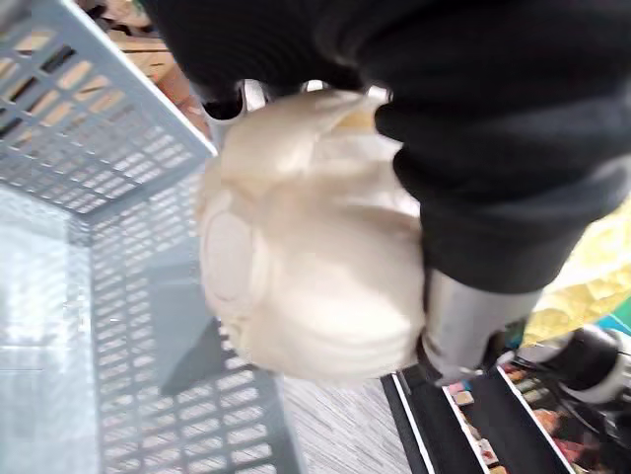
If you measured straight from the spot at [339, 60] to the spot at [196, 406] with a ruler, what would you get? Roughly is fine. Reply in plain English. Around 267 mm, point to point.
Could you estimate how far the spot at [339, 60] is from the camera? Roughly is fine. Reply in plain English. Approximately 69 mm.
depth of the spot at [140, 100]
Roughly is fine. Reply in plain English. About 244 mm from the camera.
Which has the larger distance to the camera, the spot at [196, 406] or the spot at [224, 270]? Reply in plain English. The spot at [196, 406], I'd say.
